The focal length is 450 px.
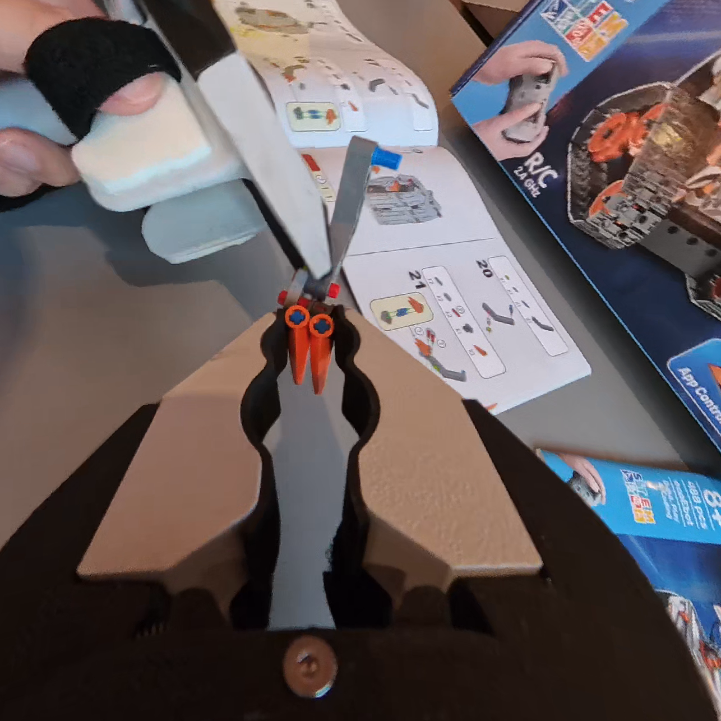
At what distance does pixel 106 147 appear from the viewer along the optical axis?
0.124m

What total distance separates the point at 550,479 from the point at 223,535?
5.5 cm

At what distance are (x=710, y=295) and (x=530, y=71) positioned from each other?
0.169 meters

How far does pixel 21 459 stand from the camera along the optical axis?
0.142m

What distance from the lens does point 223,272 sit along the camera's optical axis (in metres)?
0.208

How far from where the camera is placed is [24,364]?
0.156m

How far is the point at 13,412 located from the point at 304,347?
0.353ft

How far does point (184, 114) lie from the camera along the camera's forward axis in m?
0.126

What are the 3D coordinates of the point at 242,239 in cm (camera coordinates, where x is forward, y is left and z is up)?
(17.1, 4.7, 4.7)

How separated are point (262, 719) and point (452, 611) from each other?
30 millimetres

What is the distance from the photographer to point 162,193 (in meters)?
0.129

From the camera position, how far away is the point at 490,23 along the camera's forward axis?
0.471 m

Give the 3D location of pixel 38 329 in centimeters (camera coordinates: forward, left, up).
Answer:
(16.3, 12.6, 1.2)

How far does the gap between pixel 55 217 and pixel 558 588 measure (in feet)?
0.737

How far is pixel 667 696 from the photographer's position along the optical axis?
0.056 meters

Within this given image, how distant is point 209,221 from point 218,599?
0.139 metres

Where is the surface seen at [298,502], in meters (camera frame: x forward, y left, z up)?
(0.174, 0.026, -0.055)

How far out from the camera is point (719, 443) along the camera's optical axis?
250 millimetres
